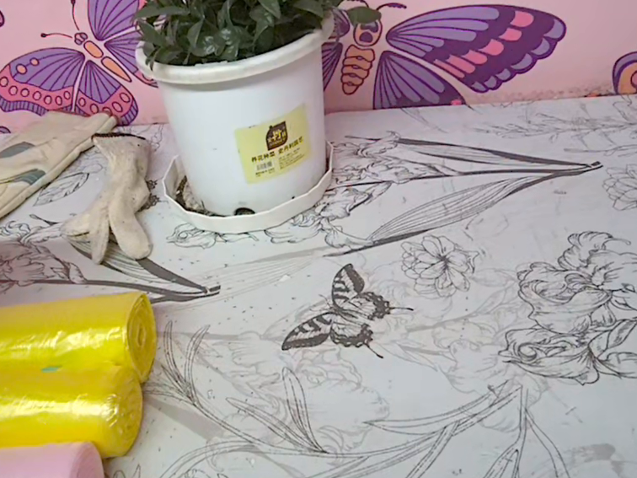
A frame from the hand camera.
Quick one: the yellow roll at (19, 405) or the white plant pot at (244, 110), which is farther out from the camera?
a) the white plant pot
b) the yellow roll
a)

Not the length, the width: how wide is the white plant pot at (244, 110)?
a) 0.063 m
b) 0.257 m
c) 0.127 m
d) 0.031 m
c)

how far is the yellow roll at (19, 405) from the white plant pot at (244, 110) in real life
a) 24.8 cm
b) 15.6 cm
a)

